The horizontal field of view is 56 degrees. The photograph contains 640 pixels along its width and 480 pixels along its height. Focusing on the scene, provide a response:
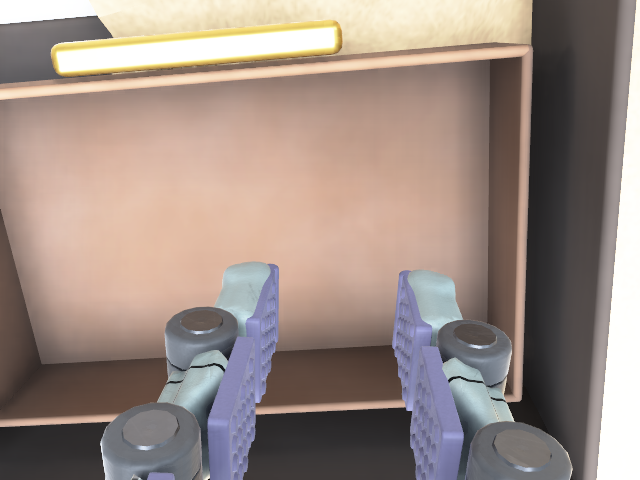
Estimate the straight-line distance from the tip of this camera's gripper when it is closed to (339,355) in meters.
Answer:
0.09

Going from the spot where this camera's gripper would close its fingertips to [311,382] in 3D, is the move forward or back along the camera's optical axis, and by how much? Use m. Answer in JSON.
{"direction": "forward", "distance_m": 0.070}

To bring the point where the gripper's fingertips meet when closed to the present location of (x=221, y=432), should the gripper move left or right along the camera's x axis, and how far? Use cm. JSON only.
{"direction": "left", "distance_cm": 2.0}

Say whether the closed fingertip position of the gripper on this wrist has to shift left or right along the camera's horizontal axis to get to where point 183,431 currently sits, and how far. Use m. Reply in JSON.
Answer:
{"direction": "left", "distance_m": 0.025}

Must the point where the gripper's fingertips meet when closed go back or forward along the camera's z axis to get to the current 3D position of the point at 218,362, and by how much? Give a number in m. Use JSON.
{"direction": "back", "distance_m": 0.028}

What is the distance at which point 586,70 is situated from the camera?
0.496 feet

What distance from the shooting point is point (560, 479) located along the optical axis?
0.09 m

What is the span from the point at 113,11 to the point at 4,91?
0.148 ft

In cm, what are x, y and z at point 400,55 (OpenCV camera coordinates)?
(2.1, -4.9, 15.9)

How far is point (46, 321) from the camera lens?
230mm

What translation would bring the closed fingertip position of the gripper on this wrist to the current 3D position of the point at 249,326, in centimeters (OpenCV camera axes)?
(-1.9, -0.6, -1.2)

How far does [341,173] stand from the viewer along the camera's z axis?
207mm

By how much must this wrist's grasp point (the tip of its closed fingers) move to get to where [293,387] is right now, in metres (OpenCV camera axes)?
(-0.013, 0.027, 0.068)

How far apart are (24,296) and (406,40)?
0.17m

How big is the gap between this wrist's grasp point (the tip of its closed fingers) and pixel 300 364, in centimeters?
8.6

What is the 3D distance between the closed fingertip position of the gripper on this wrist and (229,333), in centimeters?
2.9

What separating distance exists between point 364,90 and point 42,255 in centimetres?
13.2

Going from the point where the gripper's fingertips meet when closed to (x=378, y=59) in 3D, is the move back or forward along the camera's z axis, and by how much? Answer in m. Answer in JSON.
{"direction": "forward", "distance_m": 0.021}

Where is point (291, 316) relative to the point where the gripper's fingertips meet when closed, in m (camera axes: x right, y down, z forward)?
(-0.014, 0.005, 0.088)

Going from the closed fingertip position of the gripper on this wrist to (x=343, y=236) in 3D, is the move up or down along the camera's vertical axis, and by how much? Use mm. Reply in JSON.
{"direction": "up", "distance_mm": 25}
